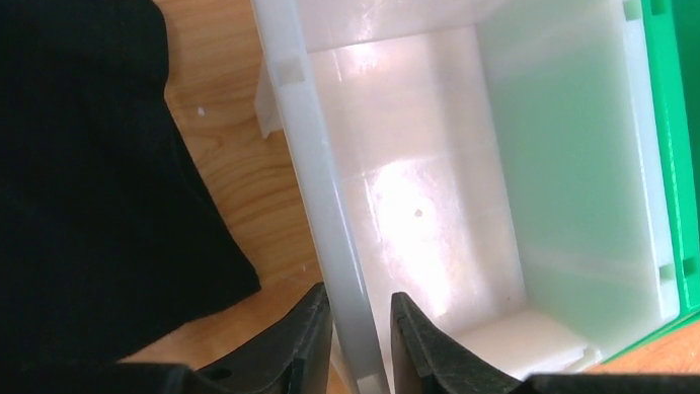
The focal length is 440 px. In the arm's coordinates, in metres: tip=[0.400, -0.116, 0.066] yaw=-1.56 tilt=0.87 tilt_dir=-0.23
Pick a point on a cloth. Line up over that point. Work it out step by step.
Cloth: at (85, 254)
Where the gripper would land: (361, 297)
Error right in the picture ≈ -0.091 m
Error up in the picture ≈ 0.014 m
Picture right, in the arm's axes = (cos(yaw), sin(yaw)) = (cos(-1.56), sin(-1.56)) = (0.011, -1.000)
Picture up, in the arm's axes = (-sin(yaw), cos(yaw)) = (1.000, 0.011)
Move = error right · picture right + error up · picture up = -0.091 · (0.011, -1.000) + 0.014 · (1.000, 0.011) = (0.013, 0.091) m
New position = tip + move = (0.400, -0.116) + (0.013, 0.091) = (0.413, -0.025) m
Length of the move = √(0.013² + 0.091²) = 0.092 m
Lined up before moving (within 0.02 m)? 0.092 ≥ 0.02, so no
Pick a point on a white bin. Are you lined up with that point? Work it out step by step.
White bin: at (461, 106)
Where the gripper would land: (361, 297)
Error right in the picture ≈ 0.058 m
Error up in the picture ≈ 0.080 m
Picture right, in the arm's axes = (cos(yaw), sin(yaw)) = (cos(-1.56), sin(-1.56)) = (0.011, -1.000)
Picture up, in the arm's axes = (-sin(yaw), cos(yaw)) = (1.000, 0.011)
Move = error right · picture right + error up · picture up = 0.058 · (0.011, -1.000) + 0.080 · (1.000, 0.011) = (0.081, -0.057) m
New position = tip + move = (0.400, -0.116) + (0.081, -0.057) = (0.481, -0.173) m
Length of the move = √(0.081² + (-0.057)²) = 0.099 m
Lined up (within 0.02 m)? 0.099 ≥ 0.02, so no
